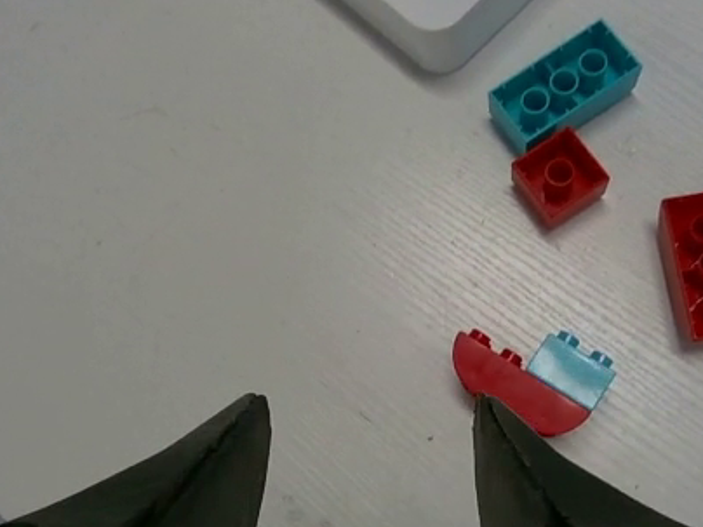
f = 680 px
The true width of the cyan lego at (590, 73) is thirty-six millimetres.
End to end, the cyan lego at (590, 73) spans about sixty-seven millimetres.
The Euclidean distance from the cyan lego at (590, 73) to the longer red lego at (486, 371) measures one hundred forty-seven millimetres.
